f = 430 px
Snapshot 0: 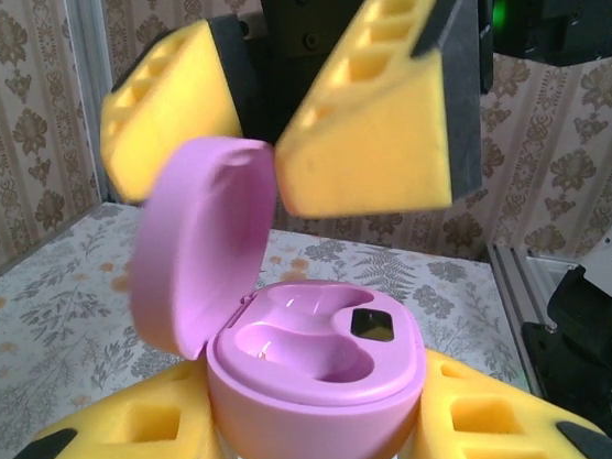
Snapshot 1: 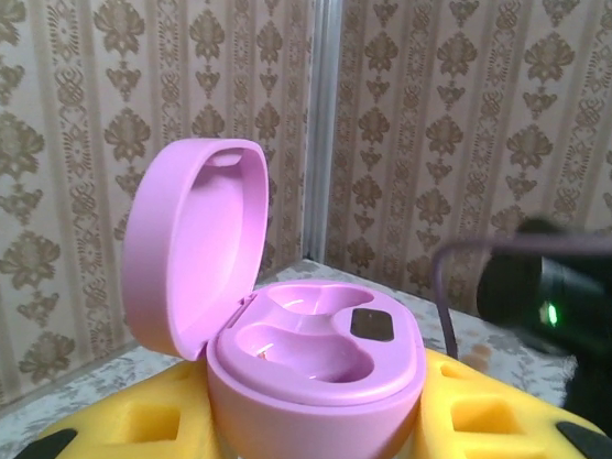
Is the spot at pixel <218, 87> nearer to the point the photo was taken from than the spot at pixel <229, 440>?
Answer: no
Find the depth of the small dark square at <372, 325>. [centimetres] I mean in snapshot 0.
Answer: 8.5
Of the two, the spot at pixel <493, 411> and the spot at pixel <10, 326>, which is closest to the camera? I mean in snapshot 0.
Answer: spot at pixel <493, 411>
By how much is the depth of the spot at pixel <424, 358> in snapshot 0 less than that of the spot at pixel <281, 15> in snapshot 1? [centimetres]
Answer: 66.9
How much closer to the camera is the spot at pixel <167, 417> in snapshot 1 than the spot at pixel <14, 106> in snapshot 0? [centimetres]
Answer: 55.1
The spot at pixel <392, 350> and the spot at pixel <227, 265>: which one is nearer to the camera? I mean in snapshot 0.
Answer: spot at pixel <392, 350>
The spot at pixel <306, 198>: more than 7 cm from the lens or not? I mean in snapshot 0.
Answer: yes
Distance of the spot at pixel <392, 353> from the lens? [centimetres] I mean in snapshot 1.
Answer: 7.4
